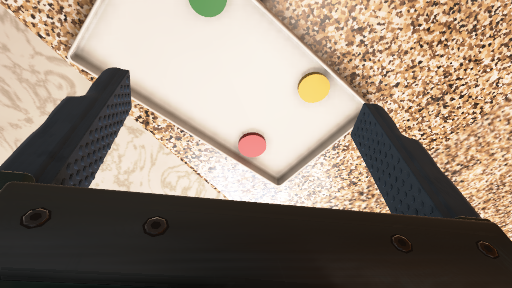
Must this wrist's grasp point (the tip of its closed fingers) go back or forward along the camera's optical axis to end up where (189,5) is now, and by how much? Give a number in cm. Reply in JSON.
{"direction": "forward", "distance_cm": 21.0}

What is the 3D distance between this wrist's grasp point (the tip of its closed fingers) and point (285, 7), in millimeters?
267

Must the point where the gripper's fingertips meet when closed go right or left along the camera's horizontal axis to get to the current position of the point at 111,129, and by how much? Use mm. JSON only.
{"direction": "left", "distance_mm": 53}

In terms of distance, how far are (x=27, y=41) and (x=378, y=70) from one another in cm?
140.3

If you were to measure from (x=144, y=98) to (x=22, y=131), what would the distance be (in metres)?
1.468

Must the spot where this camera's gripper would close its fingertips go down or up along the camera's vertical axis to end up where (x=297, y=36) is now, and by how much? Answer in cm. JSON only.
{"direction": "up", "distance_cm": 11.4}

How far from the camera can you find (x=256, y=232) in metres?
0.061

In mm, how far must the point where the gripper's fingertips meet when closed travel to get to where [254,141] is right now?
328

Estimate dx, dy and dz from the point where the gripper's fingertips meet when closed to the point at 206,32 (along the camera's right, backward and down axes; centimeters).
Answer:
(-5.8, -23.0, -11.8)

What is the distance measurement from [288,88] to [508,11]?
0.948 ft

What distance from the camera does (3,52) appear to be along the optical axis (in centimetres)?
127.6

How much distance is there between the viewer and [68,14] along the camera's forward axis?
364mm

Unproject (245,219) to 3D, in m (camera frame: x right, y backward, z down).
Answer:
(-0.002, -0.064, 0.015)

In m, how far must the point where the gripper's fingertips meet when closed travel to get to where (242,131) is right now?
0.325

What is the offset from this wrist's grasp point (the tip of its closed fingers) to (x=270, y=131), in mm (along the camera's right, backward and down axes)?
(25, -327, 0)

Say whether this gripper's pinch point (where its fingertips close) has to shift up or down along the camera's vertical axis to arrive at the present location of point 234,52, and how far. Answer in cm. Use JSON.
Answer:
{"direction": "up", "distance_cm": 9.8}

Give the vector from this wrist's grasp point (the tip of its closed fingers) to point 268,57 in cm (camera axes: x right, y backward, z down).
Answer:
(1.9, -25.4, -9.4)

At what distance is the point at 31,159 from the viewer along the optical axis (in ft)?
0.272

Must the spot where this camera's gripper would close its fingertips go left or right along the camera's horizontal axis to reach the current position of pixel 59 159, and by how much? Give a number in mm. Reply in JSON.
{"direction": "left", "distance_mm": 51}

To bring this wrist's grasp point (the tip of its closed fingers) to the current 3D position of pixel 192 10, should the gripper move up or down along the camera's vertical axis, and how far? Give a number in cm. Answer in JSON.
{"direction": "up", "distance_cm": 13.8}
